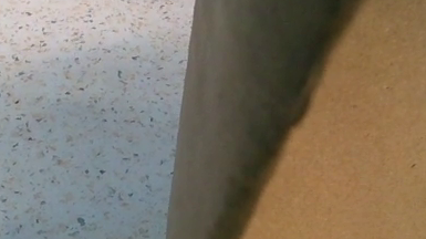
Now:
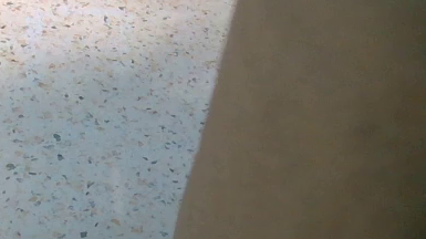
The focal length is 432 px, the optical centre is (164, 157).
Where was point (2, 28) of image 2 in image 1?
[16, 103]
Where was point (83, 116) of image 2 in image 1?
[106, 193]
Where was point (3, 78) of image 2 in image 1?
[22, 160]
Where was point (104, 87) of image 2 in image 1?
[124, 155]
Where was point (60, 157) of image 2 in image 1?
out of view
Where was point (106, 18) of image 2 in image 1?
[120, 72]
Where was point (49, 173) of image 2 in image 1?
out of view
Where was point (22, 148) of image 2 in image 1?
out of view
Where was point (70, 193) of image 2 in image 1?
out of view
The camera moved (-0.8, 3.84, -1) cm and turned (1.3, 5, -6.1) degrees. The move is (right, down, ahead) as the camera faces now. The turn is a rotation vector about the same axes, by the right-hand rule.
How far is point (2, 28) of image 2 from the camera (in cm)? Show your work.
In image 1: (16, 103)
Lens distortion: small
Corrected for the turn = (16, 103) rotated by (-1.3, -5, 6.1) degrees = (-21, 93)
Parallax in y = 93 − 28 = 65 px
Pixels from centre = 93 − 157 = -64 px
Depth = (focal length × move down − pixels from centre × move ahead) / parallax = (432 × 3.84 − (-64) × (-1)) / 65 = (1658.88 − 64) / 65 = 1594.88 / 65 = 24.5 cm
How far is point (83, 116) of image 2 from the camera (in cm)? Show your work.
In image 1: (106, 193)
Lens distortion: small
Corrected for the turn = (106, 193) rotated by (-1.3, -5, 6.1) degrees = (63, 195)
Parallax in y = 195 − 116 = 79 px
Pixels from centre = 195 − 157 = 38 px
Depth = (focal length × move down − pixels from centre × move ahead) / parallax = (432 × 3.84 − 38 × (-1)) / 79 = (1658.88 − (-38)) / 79 = 1696.88 / 79 = 21.5 cm
